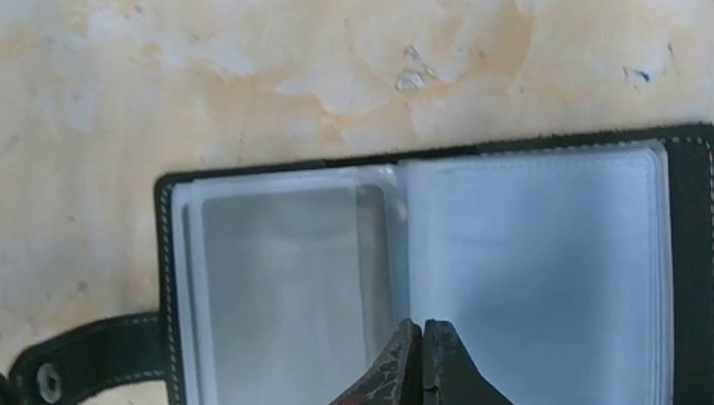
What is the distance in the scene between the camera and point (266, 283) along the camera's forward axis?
187 millimetres

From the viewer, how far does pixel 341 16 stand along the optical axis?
185 millimetres

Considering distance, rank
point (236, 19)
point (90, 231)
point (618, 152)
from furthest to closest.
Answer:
point (90, 231) > point (236, 19) > point (618, 152)

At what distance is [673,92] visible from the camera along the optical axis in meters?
0.151

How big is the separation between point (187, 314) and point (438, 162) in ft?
0.283

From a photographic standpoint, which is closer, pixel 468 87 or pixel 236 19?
pixel 468 87

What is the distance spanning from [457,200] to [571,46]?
47 mm

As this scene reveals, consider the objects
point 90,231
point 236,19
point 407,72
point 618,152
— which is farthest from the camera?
point 90,231

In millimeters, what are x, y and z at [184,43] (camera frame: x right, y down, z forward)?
(-50, -46, 205)

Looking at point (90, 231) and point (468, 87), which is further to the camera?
point (90, 231)

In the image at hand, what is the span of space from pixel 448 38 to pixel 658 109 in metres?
0.056

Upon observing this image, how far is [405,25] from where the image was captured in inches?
6.98

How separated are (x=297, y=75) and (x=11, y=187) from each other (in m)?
0.110

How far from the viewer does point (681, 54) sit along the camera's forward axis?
150mm

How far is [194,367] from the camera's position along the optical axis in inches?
7.76

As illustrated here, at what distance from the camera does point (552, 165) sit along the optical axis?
15.8 centimetres

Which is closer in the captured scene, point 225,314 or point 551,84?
point 551,84

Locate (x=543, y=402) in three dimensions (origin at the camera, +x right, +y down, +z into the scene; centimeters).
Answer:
(4.6, 5.0, 15.8)

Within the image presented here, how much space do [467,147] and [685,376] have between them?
0.256 ft

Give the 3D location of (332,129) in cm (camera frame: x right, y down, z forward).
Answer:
(-0.6, -2.0, 18.7)

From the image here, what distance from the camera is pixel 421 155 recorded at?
17.6 cm

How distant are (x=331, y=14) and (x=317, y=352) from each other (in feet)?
0.303

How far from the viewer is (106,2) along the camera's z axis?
0.709ft
